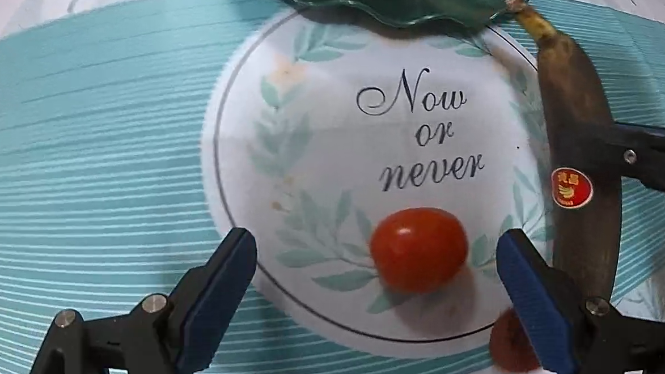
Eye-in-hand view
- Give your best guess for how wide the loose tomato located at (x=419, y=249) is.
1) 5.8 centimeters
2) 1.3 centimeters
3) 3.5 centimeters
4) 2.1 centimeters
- 3
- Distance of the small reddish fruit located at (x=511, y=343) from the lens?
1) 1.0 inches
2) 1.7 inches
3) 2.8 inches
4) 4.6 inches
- 4
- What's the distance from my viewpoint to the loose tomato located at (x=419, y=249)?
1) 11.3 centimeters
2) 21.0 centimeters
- 1
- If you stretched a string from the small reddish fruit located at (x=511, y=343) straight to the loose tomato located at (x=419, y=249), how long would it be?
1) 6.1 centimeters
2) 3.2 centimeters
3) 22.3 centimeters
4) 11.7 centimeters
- 1
